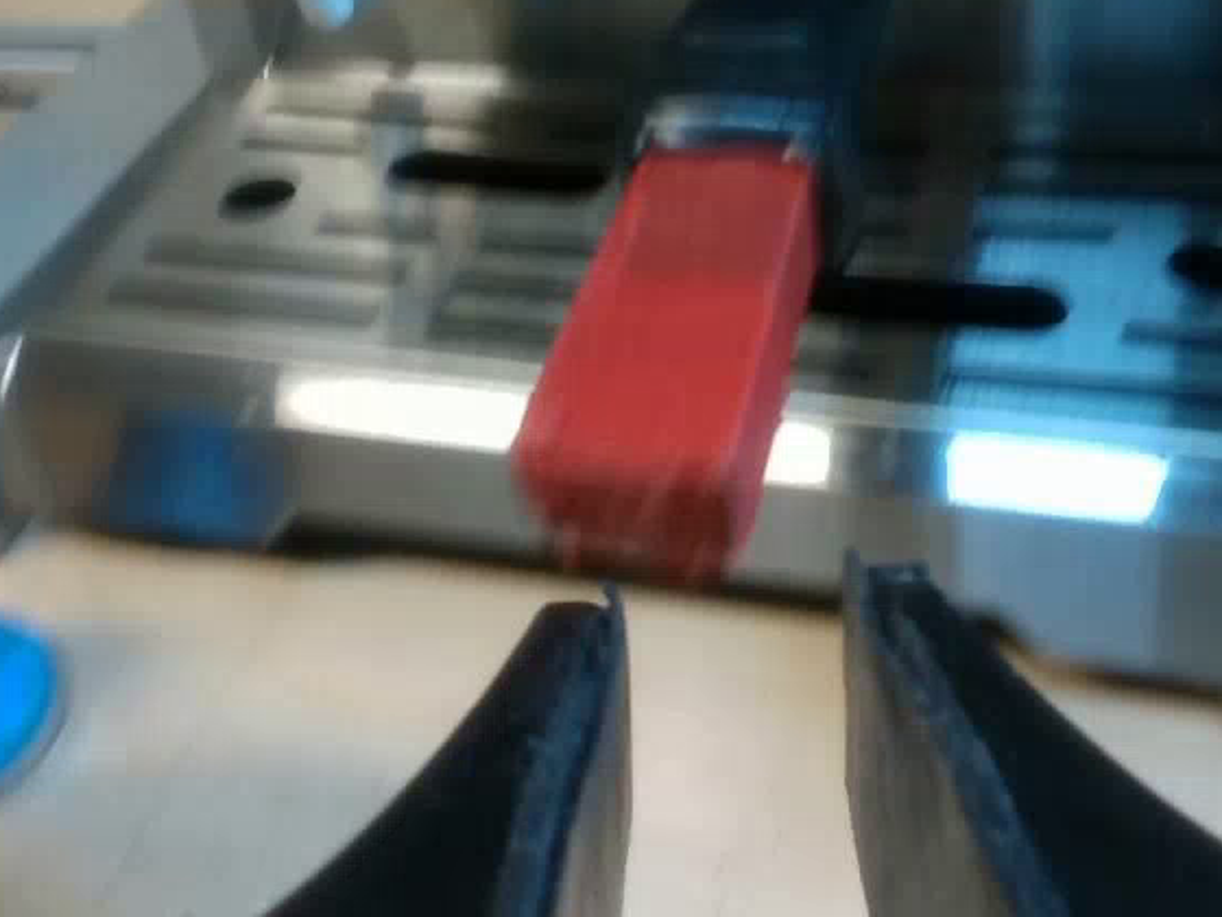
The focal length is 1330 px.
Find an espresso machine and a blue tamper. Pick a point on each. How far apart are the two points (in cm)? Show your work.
Espresso machine: at (1209, 415), depth ~ 24.6 cm
Blue tamper: at (9, 688), depth ~ 28.1 cm
Offset across the image ~ 24.5 cm
Depth offset = 28.1 - 24.6 = 3.5 cm
Distance = sqrt(offset across the image**2 + depth offset**2) = sqrt(24.5**2 + 3.5**2) = 24.7 cm
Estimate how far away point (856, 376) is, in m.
0.27
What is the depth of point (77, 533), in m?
0.33
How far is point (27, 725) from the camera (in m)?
0.28
